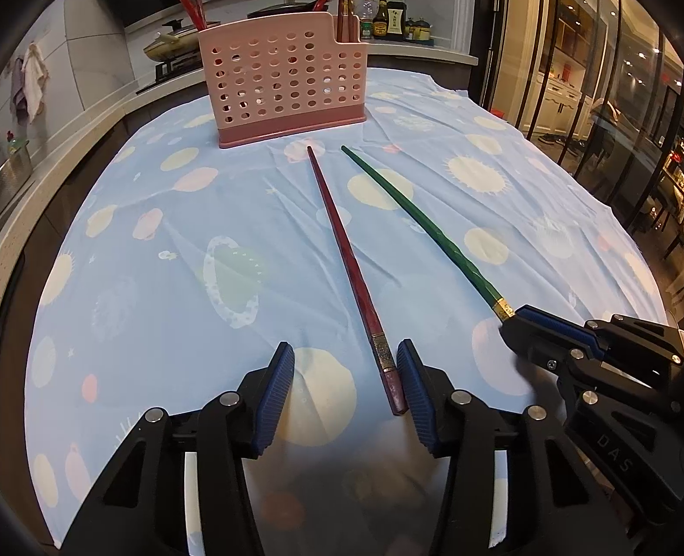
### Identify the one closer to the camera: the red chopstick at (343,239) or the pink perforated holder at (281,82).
The red chopstick

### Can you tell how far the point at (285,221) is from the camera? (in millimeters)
181 millimetres

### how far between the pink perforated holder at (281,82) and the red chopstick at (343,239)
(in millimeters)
201 millimetres

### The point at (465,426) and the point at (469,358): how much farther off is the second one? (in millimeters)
59 millimetres

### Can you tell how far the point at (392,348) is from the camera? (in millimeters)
126 millimetres

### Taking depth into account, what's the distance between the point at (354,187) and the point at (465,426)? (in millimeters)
184 millimetres

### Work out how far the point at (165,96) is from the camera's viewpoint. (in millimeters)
535 millimetres

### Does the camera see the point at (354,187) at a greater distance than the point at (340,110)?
Nope

